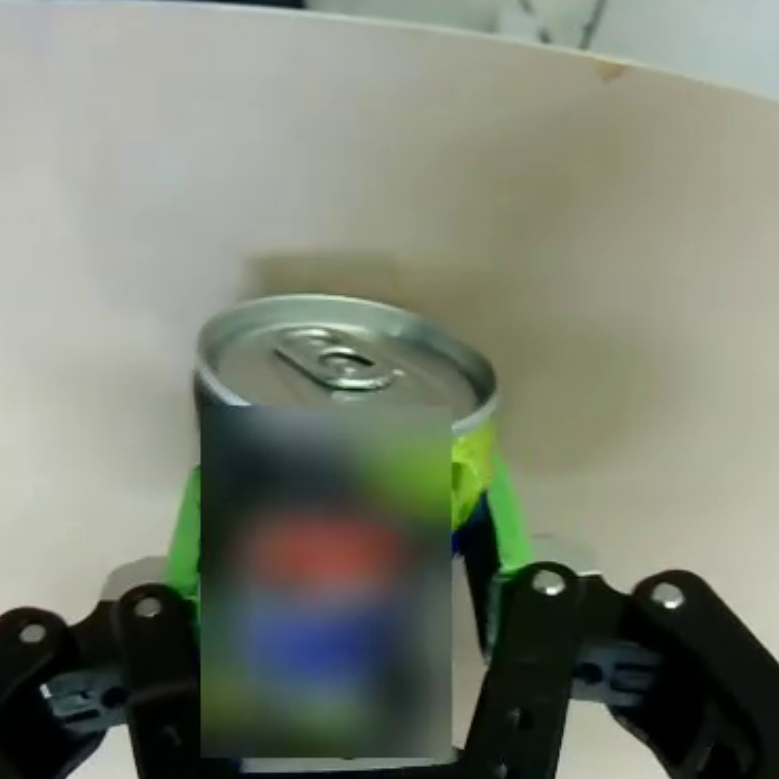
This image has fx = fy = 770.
Could you tell me the width of the dark blue can at pixel (328, 440), in inches? Reply in plain English.
I'd estimate 1.4 inches.

